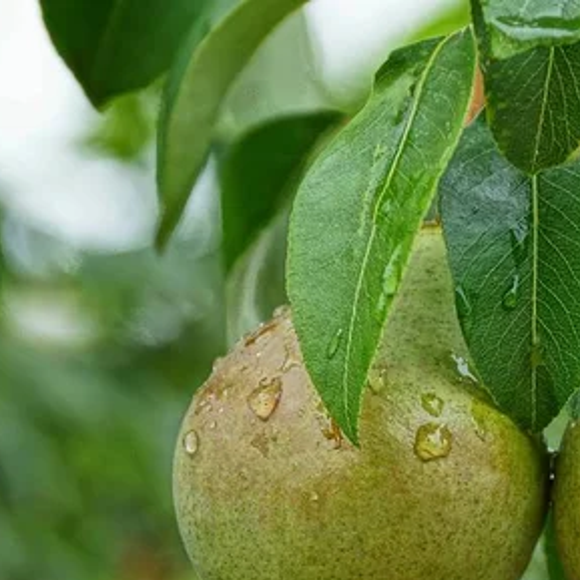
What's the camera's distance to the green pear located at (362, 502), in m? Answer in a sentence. In camera coordinates, the green pear located at (362, 502) has a depth of 0.471 metres.
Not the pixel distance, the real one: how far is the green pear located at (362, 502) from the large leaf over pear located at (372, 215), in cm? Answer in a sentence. The actual distance between the green pear located at (362, 502) and the large leaf over pear located at (372, 215) is close to 5.7 centimetres.
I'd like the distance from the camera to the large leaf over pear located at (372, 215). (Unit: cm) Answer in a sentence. In this image, the depth of the large leaf over pear located at (372, 215) is roughly 44.8 centimetres.
